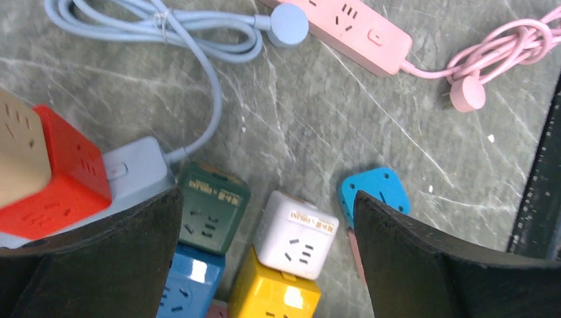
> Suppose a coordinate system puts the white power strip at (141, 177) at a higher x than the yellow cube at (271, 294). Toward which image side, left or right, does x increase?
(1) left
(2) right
1
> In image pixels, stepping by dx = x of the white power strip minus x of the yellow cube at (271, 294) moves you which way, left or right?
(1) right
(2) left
2
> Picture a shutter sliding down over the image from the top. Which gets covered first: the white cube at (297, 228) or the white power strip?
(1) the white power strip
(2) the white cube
1
